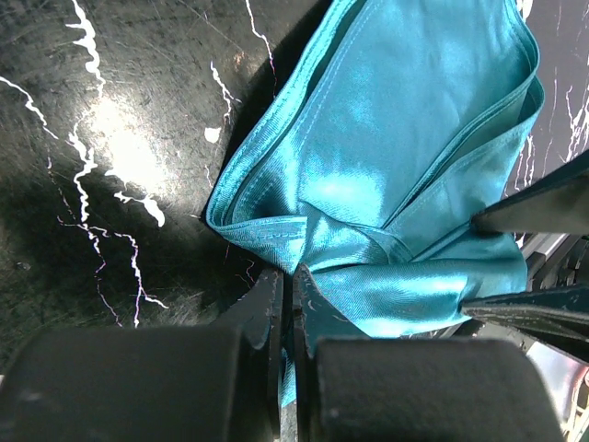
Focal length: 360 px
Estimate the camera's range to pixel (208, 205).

13.0 centimetres

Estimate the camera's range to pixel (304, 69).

13.5 centimetres

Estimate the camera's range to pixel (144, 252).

12.2 centimetres

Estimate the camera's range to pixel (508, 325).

20.2 centimetres

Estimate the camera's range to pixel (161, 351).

3.4 centimetres

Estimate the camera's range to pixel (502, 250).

23.2 centimetres

